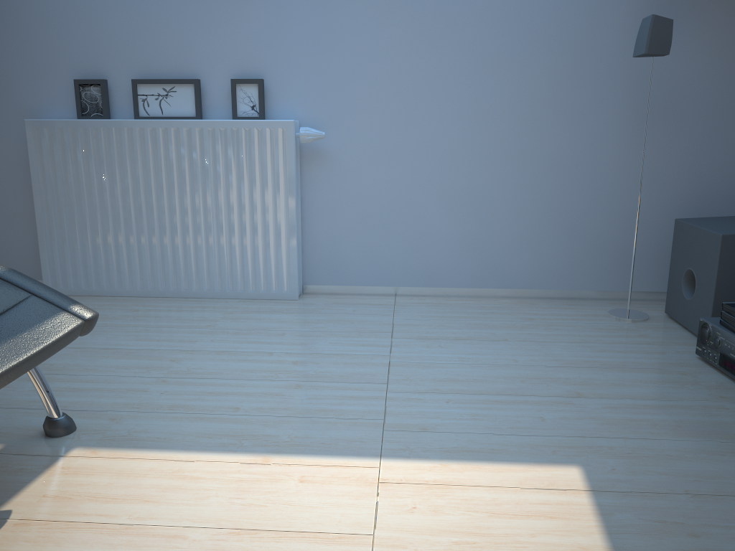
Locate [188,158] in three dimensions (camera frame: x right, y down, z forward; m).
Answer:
(-0.78, -0.51, 2.79)

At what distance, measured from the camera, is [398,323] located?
8.40 feet

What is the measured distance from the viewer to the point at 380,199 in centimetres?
290

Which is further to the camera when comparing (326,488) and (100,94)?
(100,94)

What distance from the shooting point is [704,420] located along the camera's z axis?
67.3 inches

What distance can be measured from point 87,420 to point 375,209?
5.25 ft

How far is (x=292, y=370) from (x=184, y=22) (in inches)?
66.2

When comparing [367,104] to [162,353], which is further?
[367,104]

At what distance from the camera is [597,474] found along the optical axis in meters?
1.44

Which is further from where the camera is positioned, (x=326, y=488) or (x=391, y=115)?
(x=391, y=115)

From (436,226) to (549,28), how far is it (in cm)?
96

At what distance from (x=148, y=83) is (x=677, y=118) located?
230 centimetres

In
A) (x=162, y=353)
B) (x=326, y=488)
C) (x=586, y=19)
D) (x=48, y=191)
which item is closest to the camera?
(x=326, y=488)

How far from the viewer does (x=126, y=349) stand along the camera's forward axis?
2243mm

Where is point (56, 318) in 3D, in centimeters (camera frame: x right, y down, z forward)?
(-67, 9, 137)

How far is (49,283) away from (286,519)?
2186 millimetres

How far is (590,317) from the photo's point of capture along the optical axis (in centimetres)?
265

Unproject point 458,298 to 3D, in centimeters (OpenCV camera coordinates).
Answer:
(42, 10, 295)

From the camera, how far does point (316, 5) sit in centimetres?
273

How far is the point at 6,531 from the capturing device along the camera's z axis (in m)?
1.23

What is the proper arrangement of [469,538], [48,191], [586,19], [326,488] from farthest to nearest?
[48,191]
[586,19]
[326,488]
[469,538]

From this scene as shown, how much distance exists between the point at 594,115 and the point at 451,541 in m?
2.12

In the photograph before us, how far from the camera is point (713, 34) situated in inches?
104
